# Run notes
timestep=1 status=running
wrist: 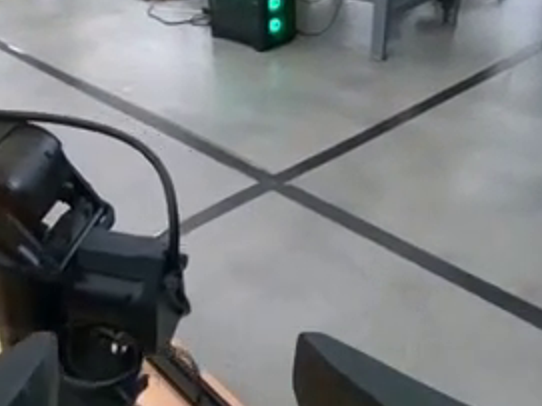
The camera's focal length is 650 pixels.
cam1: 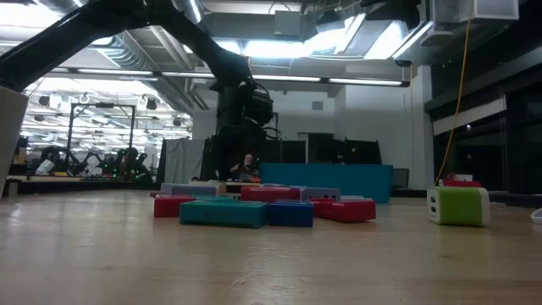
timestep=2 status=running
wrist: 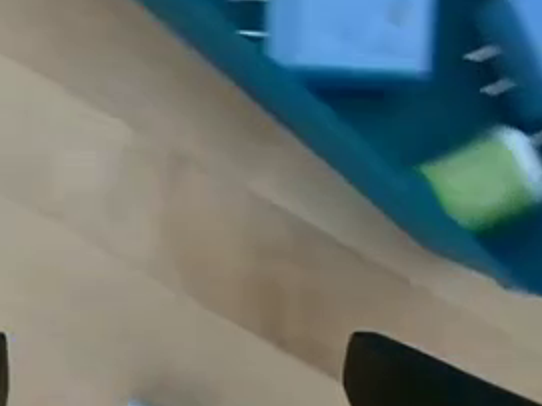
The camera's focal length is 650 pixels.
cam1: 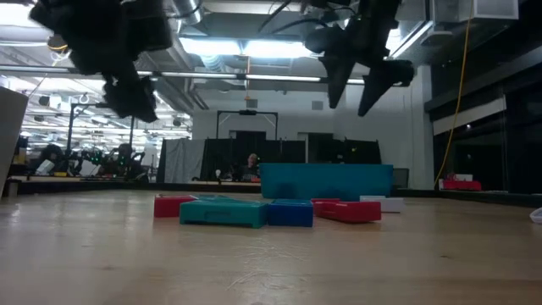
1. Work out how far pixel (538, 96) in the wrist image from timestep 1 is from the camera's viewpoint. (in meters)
3.11
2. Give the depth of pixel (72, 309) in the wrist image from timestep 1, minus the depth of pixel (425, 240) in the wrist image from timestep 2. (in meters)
0.14
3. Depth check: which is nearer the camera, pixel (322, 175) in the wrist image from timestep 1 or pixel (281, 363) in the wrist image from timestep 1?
pixel (281, 363) in the wrist image from timestep 1
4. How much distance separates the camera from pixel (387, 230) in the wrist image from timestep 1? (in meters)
2.29
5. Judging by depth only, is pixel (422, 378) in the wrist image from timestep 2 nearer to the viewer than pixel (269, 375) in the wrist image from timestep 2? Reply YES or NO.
YES.
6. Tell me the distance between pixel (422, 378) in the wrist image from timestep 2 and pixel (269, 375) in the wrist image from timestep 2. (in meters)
0.17
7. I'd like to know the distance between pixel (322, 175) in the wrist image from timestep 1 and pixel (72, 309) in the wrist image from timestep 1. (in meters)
2.23
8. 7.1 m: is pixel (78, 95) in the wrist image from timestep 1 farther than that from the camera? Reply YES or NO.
NO.
